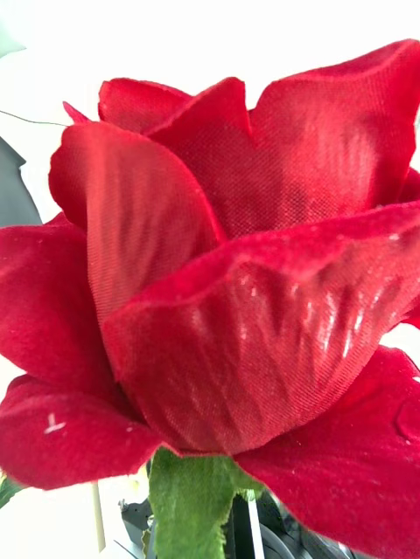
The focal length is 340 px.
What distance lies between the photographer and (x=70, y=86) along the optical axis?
1.664 m

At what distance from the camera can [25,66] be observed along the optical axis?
156.6 centimetres

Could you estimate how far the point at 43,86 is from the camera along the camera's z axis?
1672mm

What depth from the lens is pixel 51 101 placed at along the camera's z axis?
69.13 inches

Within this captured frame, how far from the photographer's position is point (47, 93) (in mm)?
1710
